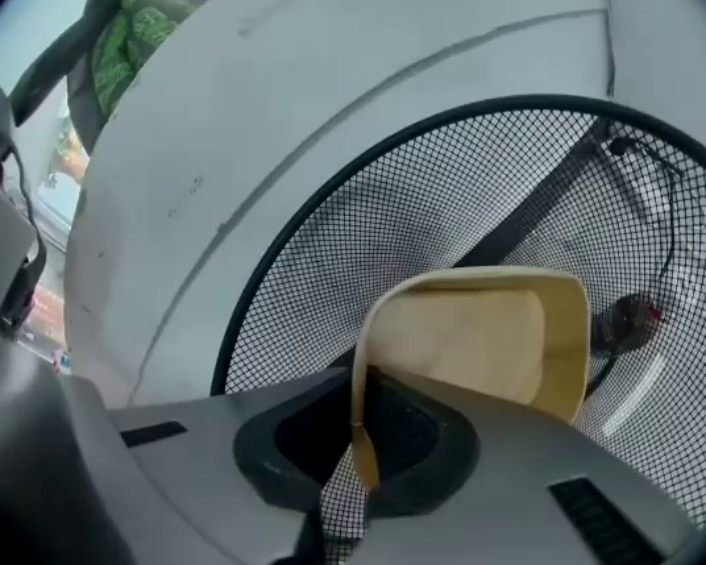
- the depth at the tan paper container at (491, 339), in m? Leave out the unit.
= 0.121
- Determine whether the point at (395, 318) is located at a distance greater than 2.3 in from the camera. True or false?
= True.
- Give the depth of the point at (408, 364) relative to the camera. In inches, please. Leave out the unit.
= 4.6
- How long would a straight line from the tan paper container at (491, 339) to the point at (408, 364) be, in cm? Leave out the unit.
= 6.4
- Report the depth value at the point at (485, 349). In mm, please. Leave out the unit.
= 121
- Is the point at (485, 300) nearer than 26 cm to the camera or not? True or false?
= True.
